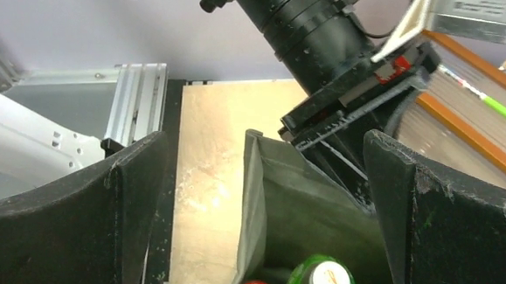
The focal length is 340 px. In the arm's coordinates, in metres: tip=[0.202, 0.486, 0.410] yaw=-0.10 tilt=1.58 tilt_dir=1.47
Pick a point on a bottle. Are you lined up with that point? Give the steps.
Bottle: at (319, 281)
Going straight down, the gripper lands at: (257, 240)
Gap right in the image ≈ 0.051 m
Gap up in the image ≈ -0.023 m
Image right, in the arm's axes = (cos(yaw), sin(yaw)) = (cos(-0.10), sin(-0.10)) = (0.995, -0.100)
Image up, in the arm's axes = (-sin(yaw), cos(yaw)) = (0.100, 0.995)
Move = gap right · image right + gap up · image up = 0.051 · (0.995, -0.100) + (-0.023) · (0.100, 0.995) = (0.048, -0.028) m
Goal = tip + move = (0.202, 0.486) + (0.048, -0.028) = (0.250, 0.458) m
Distance to move = √(0.048² + (-0.028)²) = 0.056 m
Lined up (within 0.02 m)? 0.056 ≥ 0.02, so no
